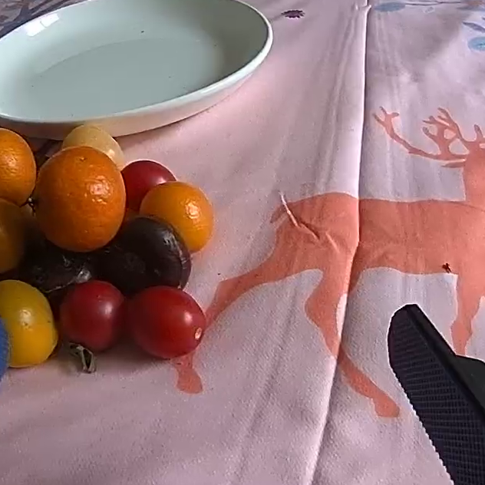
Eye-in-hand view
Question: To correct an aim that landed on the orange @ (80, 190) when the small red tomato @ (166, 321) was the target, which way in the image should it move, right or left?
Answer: Right

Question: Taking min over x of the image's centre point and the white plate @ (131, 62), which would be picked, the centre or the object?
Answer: The object

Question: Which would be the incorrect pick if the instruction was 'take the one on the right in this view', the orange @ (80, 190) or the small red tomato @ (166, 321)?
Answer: The orange

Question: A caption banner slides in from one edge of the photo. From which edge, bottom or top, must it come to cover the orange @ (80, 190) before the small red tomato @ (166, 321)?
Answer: Top

